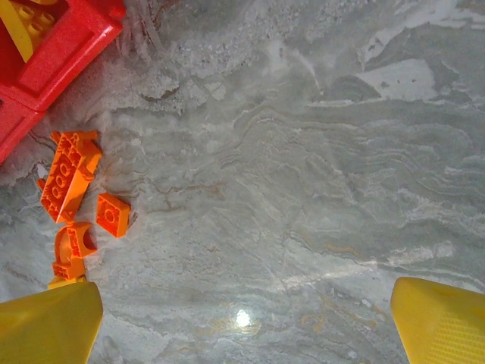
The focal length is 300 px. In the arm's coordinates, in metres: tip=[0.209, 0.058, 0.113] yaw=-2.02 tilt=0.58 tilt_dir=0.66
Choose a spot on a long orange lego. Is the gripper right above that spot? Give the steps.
Long orange lego: pixel (76, 158)
Where the gripper would land: (330, 210)
Error right in the image ≈ -0.217 m
Error up in the image ≈ 0.026 m
Image right, in the arm's axes = (cos(yaw), sin(yaw)) = (cos(-2.02), sin(-2.02)) = (-0.434, -0.901)
Image up, in the arm's axes = (-sin(yaw), cos(yaw)) = (0.901, -0.434)
Move = error right × image right + error up × image up = -0.217 × (-0.434, -0.901) + 0.026 × (0.901, -0.434) = (0.118, 0.184) m
New position = tip + move = (0.209, 0.058) + (0.118, 0.184) = (0.327, 0.242) m
Length of the move = √(0.118² + 0.184²) = 0.219 m
Lined up (within 0.02 m)? 0.219 ≥ 0.02, so no
